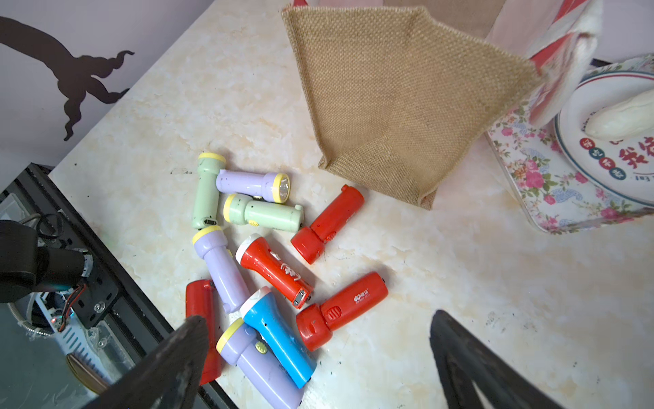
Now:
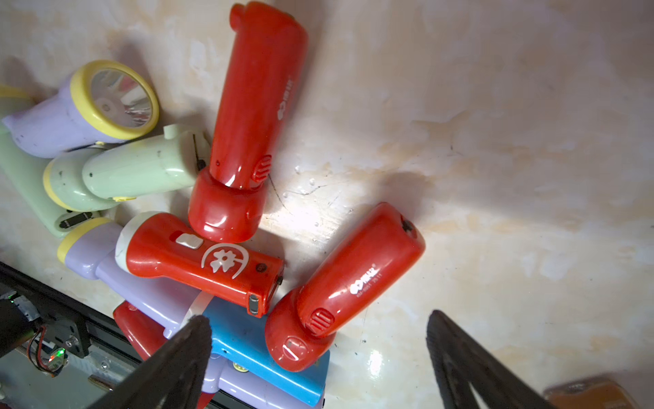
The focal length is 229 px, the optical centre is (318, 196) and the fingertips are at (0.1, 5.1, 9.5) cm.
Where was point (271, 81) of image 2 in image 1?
[347, 209]
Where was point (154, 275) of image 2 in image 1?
[248, 267]
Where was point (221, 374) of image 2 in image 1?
[244, 351]
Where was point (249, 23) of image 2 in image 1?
[348, 191]
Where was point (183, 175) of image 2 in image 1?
[295, 225]
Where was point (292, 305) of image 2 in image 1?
[317, 306]
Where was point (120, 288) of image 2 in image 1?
[214, 269]
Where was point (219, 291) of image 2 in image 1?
[280, 286]
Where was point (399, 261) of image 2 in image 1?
[378, 293]
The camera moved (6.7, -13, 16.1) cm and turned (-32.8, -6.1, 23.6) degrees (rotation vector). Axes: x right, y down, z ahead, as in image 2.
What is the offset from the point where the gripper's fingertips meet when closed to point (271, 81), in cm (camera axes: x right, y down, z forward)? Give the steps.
Match in image 1: (347, 209)
Lens distortion: small
With the camera's turn undone = (347, 209) rotated by (32.8, 6.1, -23.6) degrees = (352, 47)
Disparity in x = 352 − 271 = 81 px
Pixels from centre = 352 − 318 = 34 px
Depth = (focal length × move right − pixels from centre × move ahead) ÷ disparity = (229 × 6.7 − 34 × 16.1) ÷ 81 = (1534.3 − 547.4) ÷ 81 = 986.9 ÷ 81 = 12.2 cm
Right of the camera ≈ -2.5 cm
Down from the camera ≈ -5.7 cm
Offset = (right, down, depth) − fingertips = (-2.5, -5.7, 12.2) − (0.1, 5.1, 9.5) = (-2.6, -10.8, 2.7) cm
Would the fingertips close on that exact spot? no
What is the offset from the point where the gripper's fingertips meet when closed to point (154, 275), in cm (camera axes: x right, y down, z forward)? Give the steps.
Match in image 1: (248, 267)
Lens distortion: small
With the camera's turn undone = (248, 267) rotated by (32.8, 6.1, -23.6) degrees = (282, 152)
Disparity in x = 282 − 154 = 128 px
Pixels from centre = 282 − 318 = -36 px
Depth = (focal length × move right − pixels from centre × move ahead) ÷ disparity = (229 × 6.7 − (-36) × 16.1) ÷ 128 = (1534.3 − (-579.6)) ÷ 128 = 2113.9 ÷ 128 = 16.5 cm
Right of the camera ≈ -11.8 cm
Down from the camera ≈ 5.3 cm
Offset = (right, down, depth) − fingertips = (-11.8, 5.3, 16.5) − (0.1, 5.1, 9.5) = (-11.9, 0.2, 7.0) cm
Would the fingertips close on that exact spot? no
